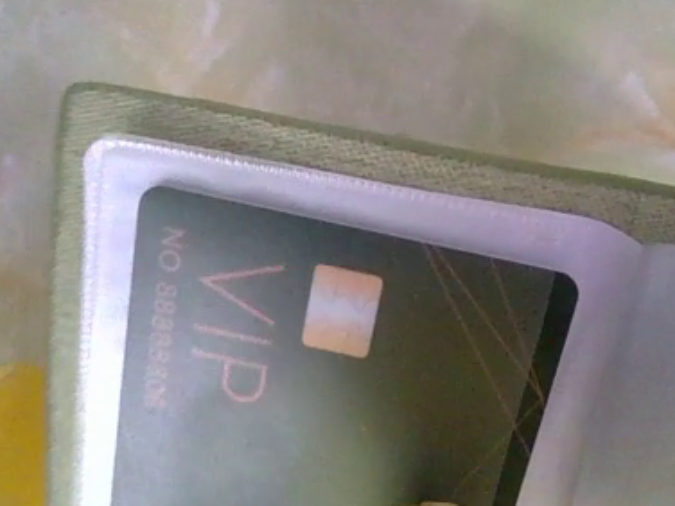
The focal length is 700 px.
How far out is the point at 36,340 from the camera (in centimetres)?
18.9

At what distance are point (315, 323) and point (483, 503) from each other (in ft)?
0.111

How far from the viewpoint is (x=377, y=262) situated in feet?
0.309

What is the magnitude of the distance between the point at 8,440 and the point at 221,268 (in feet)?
0.179

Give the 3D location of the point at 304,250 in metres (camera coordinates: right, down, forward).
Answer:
(-0.004, 0.000, 0.098)

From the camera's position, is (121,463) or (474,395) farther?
(121,463)

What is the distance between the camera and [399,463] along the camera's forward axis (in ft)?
0.317

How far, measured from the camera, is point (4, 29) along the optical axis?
0.180 m

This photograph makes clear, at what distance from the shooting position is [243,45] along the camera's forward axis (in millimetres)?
131

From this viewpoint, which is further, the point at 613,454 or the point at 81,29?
the point at 81,29

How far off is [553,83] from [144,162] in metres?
0.060

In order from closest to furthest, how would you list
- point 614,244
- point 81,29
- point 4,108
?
point 614,244 → point 81,29 → point 4,108

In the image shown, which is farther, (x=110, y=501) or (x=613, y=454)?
(x=110, y=501)

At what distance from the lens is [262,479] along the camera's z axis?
105 millimetres

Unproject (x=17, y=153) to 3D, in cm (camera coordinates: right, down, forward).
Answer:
(-7.9, -2.5, 18.3)

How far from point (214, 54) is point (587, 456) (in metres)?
0.098

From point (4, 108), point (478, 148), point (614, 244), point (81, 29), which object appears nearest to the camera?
point (614, 244)

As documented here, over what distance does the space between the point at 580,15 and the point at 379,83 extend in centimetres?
3.4

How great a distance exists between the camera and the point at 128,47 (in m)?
0.151

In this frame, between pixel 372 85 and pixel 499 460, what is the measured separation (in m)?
0.062

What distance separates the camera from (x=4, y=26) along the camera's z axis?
0.180 meters

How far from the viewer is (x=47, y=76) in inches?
6.74

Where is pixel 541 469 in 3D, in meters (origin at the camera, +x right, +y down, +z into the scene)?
(0.027, 0.029, 0.090)
